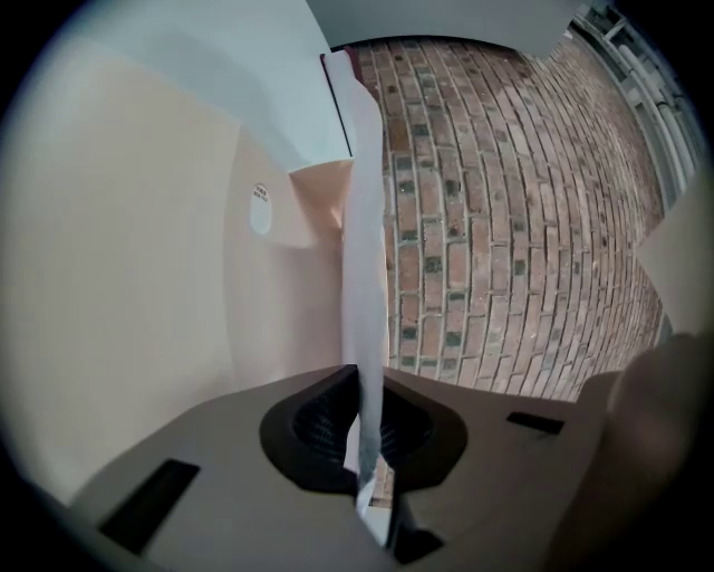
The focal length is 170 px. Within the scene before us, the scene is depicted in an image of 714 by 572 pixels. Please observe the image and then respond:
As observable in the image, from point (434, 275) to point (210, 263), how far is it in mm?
464

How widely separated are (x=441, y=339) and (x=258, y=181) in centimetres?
52.9

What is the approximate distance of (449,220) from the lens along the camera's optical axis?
404 mm

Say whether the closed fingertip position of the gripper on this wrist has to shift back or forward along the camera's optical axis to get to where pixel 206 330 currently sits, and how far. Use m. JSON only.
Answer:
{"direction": "back", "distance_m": 0.041}

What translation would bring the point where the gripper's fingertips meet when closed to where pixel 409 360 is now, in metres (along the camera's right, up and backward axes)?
(0.159, -0.179, -0.372)

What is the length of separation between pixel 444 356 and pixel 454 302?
0.172 metres

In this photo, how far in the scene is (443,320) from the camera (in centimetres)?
44.4

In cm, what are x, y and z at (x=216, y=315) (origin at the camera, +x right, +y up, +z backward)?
(-7.4, -1.6, -7.5)

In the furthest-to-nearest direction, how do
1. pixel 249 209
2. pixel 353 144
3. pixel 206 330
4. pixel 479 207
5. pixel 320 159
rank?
pixel 479 207
pixel 353 144
pixel 320 159
pixel 249 209
pixel 206 330

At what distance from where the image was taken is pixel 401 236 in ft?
1.446

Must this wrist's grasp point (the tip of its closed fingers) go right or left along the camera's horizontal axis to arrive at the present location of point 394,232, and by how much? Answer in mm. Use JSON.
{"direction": "right", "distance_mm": 97}

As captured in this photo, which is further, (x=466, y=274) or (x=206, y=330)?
(x=466, y=274)

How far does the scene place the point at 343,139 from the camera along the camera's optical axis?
0.281 meters

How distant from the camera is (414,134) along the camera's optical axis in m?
0.385

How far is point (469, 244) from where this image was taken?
1.313ft

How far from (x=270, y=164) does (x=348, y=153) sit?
0.299m

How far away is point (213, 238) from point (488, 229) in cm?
54.9

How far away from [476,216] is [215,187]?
1.739 ft

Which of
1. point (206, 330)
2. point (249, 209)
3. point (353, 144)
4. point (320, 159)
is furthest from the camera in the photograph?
point (353, 144)

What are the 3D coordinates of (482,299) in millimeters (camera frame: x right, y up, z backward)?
(356, -42, -410)

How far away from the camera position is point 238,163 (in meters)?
0.078

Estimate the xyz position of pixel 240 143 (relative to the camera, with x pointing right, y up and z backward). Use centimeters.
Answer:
(-7.4, 9.1, -7.7)

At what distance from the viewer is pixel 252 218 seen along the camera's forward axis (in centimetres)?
9.4

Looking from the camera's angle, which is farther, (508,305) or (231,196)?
(508,305)

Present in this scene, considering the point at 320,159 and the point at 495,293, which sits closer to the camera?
the point at 320,159

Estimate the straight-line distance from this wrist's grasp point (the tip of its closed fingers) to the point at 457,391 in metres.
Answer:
0.061

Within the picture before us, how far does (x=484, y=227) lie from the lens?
0.383 meters
